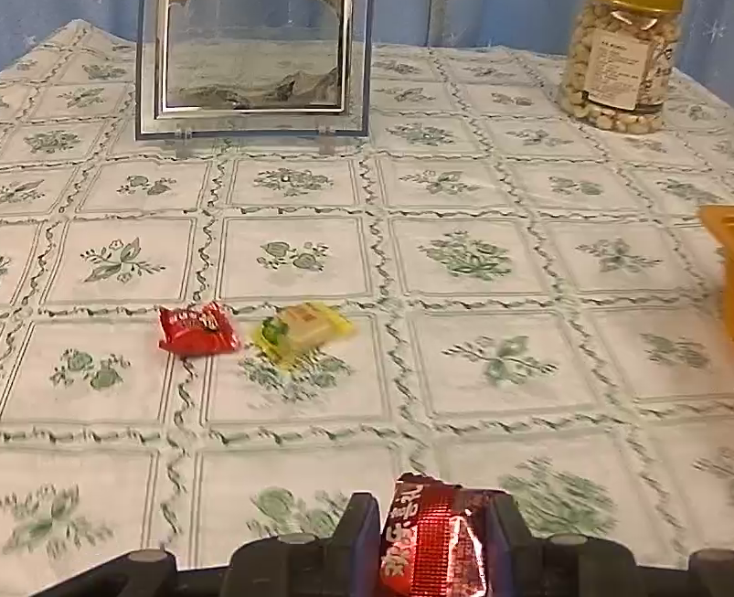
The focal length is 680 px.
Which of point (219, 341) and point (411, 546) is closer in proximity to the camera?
point (411, 546)

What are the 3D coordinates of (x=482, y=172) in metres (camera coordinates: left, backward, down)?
(-0.082, -0.486, -0.092)

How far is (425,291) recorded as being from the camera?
1.221 feet

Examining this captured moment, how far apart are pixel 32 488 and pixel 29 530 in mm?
21

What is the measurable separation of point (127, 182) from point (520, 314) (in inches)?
10.87

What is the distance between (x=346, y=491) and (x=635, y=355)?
0.569 feet

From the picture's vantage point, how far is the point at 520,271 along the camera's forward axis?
0.392 meters

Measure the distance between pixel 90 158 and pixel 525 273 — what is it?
324mm

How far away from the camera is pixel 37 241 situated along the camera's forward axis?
0.387 meters

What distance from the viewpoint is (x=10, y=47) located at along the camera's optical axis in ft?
2.419

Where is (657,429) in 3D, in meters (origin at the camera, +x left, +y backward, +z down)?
(-0.136, -0.297, 0.061)

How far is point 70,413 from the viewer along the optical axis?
28.8 cm

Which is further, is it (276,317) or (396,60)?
(396,60)

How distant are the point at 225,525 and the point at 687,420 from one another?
0.718ft

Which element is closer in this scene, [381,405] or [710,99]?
[381,405]

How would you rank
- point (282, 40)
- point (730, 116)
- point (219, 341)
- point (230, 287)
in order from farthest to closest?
1. point (730, 116)
2. point (282, 40)
3. point (230, 287)
4. point (219, 341)

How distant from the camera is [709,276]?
0.402 m

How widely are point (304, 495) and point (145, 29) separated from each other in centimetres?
36.7

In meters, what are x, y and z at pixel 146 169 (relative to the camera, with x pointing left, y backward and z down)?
(0.157, -0.463, -0.092)

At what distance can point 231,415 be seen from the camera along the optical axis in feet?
0.966

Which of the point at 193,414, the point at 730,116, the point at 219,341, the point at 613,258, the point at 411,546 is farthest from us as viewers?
the point at 730,116

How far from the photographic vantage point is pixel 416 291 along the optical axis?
372mm

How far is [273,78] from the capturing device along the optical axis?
19.02 inches
